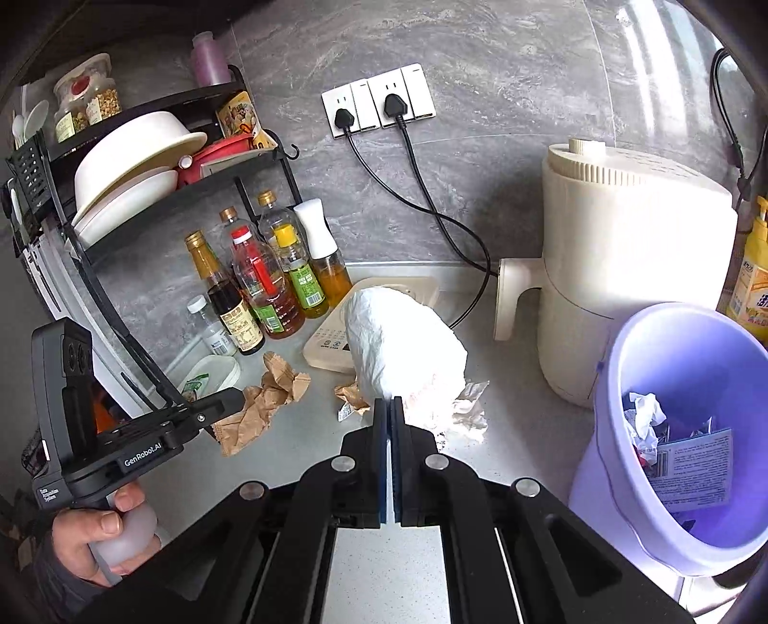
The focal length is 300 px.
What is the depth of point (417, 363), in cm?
14.2
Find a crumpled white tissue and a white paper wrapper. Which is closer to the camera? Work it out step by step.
Crumpled white tissue: pixel (473, 413), depth ~ 31.3 cm
White paper wrapper: pixel (403, 351), depth ~ 14.2 cm
Compare the depths: 14.2 < 31.3
Answer: white paper wrapper
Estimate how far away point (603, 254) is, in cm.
17.2
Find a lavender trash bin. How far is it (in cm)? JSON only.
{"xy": [624, 432], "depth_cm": 9.9}
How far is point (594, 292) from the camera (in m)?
0.19
